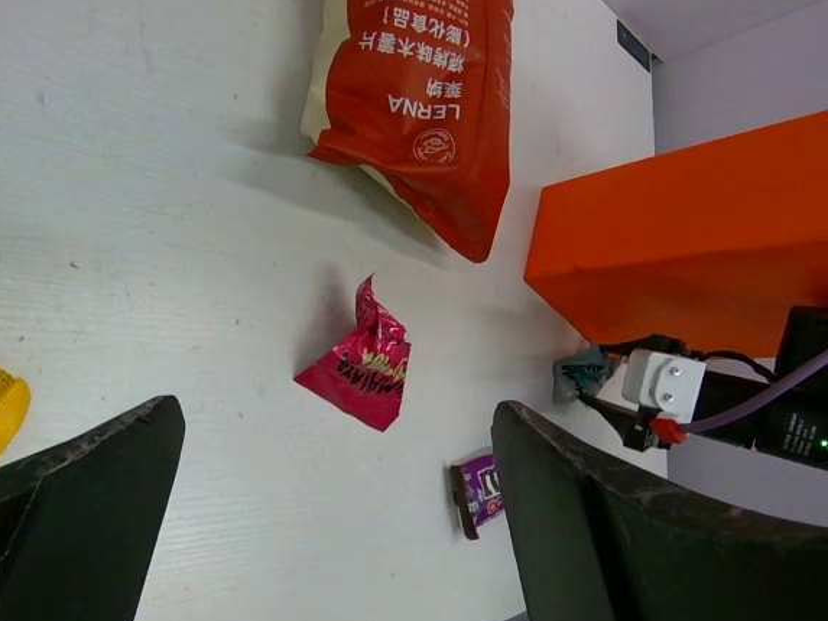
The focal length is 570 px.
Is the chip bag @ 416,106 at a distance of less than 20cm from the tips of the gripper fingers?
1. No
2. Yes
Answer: 1
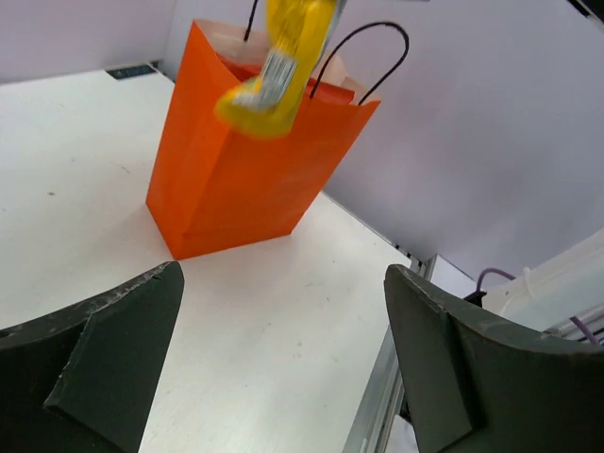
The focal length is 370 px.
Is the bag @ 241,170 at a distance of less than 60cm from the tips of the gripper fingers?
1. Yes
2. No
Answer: 1
